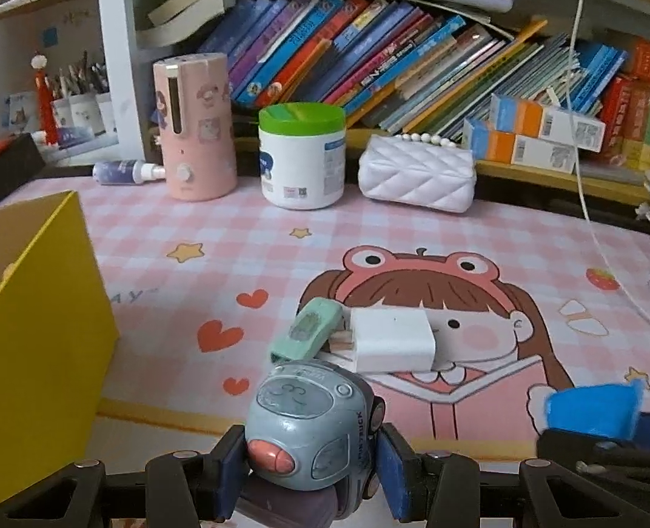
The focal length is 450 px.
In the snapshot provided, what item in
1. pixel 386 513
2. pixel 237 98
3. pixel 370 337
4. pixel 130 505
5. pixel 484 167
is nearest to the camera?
pixel 130 505

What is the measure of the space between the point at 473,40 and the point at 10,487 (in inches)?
24.92

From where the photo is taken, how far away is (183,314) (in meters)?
0.34

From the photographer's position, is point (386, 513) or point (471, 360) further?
point (471, 360)

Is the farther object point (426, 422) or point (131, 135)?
point (131, 135)

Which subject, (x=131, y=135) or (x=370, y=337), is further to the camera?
(x=131, y=135)

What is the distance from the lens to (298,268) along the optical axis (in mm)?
391

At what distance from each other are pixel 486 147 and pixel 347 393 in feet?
1.57

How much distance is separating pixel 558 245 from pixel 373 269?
22.0 centimetres

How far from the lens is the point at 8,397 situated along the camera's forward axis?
0.510 feet

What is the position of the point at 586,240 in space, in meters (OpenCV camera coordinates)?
(0.300, -0.035, 0.460)

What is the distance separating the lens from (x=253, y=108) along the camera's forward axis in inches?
23.67

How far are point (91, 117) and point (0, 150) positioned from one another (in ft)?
0.70

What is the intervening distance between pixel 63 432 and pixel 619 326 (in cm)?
42.3

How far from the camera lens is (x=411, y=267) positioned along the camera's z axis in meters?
0.40

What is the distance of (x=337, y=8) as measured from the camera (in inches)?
20.65

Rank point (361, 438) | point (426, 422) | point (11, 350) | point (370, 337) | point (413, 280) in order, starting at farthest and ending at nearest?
point (413, 280), point (370, 337), point (426, 422), point (11, 350), point (361, 438)

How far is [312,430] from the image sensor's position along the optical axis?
0.399 ft

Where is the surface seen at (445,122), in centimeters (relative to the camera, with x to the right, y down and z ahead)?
(15.8, -19.1, 56.8)

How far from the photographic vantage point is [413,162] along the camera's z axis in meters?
0.47

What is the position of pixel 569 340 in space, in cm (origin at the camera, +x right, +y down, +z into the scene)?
(19.4, 5.5, 31.8)

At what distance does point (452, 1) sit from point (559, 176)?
0.26 m

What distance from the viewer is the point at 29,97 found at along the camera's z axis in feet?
2.35
